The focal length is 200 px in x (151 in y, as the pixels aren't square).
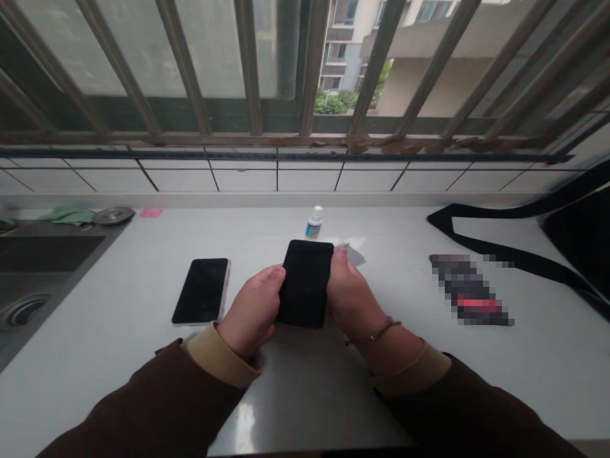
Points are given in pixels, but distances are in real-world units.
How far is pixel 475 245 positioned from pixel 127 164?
2.649 feet

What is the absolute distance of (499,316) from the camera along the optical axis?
0.348m

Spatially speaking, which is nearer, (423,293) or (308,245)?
(308,245)

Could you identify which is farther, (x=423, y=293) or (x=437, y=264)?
(x=437, y=264)

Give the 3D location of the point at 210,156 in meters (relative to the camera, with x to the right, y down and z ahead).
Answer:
(-0.203, -0.207, 0.415)

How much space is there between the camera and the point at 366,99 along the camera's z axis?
0.380 m

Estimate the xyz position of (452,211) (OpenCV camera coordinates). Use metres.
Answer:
(0.380, -0.062, 0.575)

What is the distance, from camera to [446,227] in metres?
0.549

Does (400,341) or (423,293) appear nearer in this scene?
(400,341)

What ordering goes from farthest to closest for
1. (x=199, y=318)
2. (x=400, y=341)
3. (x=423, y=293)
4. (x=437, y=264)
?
(x=437, y=264) → (x=423, y=293) → (x=199, y=318) → (x=400, y=341)

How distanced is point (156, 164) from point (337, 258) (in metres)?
0.462

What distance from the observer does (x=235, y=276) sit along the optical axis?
372 millimetres

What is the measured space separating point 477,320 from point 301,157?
49.7cm

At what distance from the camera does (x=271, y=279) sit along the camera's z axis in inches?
11.25

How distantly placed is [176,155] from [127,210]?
23.7 centimetres

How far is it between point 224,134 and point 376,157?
0.327 metres

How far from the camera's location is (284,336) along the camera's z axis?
0.287 metres

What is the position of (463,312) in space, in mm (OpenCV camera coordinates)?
(255, 182, 361)

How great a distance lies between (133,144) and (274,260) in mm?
424

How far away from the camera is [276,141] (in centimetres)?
41.3

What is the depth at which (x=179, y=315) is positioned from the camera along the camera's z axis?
287mm

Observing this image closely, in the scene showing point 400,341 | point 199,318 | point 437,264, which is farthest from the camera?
point 437,264

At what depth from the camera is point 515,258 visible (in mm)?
476
